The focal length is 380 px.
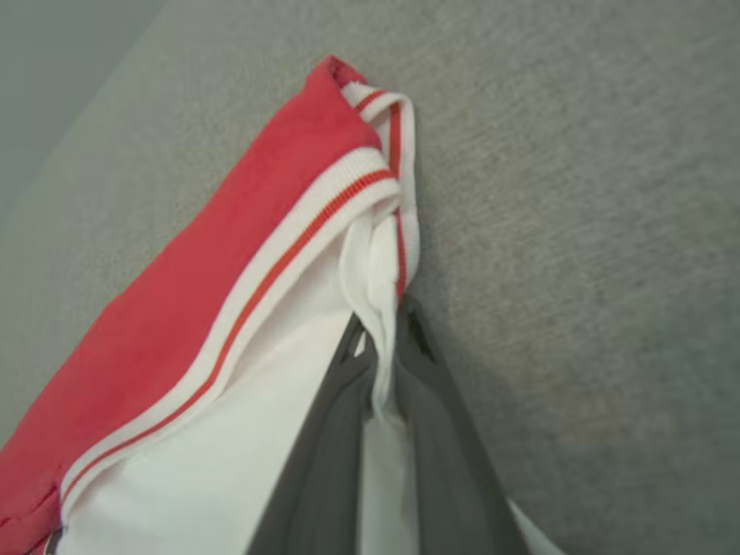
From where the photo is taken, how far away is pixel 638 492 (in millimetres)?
78

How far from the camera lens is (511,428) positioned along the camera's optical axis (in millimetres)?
91

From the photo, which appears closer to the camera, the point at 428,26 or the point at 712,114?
the point at 712,114

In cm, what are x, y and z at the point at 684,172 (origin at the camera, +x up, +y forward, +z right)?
(2.2, 7.8, 6.6)

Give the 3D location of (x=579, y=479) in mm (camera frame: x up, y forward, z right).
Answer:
(-45, 83, 47)

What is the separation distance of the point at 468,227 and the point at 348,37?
3.23 inches

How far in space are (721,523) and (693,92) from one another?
0.290 feet

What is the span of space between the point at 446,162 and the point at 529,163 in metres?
0.022

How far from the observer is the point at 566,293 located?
87mm

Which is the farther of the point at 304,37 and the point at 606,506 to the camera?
the point at 304,37

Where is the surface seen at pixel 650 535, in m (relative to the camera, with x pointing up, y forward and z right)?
(-0.054, 0.076, 0.058)

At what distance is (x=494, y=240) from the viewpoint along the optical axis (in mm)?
96

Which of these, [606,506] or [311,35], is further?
[311,35]

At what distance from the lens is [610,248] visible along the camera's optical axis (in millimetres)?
83

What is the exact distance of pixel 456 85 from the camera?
0.346 ft

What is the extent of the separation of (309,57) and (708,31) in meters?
0.116

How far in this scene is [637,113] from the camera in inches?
3.26

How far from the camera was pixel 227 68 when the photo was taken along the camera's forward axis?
6.72 inches

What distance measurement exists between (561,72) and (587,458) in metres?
0.091

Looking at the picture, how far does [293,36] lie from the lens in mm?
145

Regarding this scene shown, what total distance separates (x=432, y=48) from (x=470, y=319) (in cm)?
8.0
